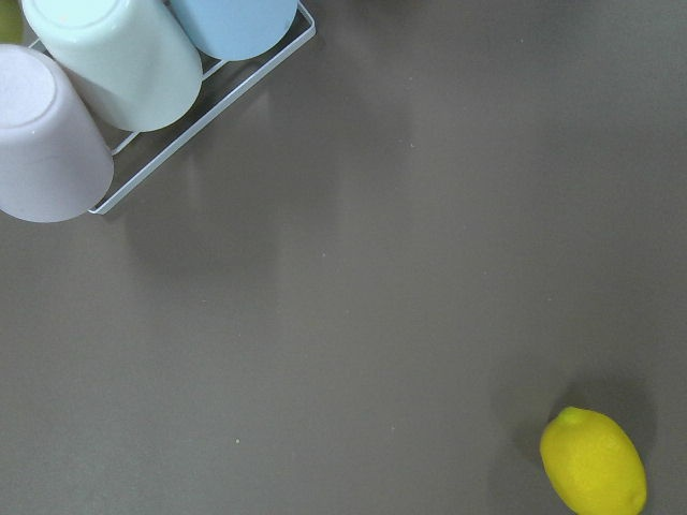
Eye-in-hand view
1. What's the straight distance from the surface at (143, 363) over to the surface at (396, 115) (m)?
~0.283 meters
2. Find the depth of the surface at (661, 208). (in m)
~0.394 meters
3. how far is it the surface at (661, 208) to the surface at (524, 305)
(in m)
~0.132 meters
4. Guess how far the surface at (354, 232) is from the lens. (in m)
~0.397 meters
5. Work out how far the surface at (183, 340) is from the camera's viewpoint. (in m)
~0.402 meters
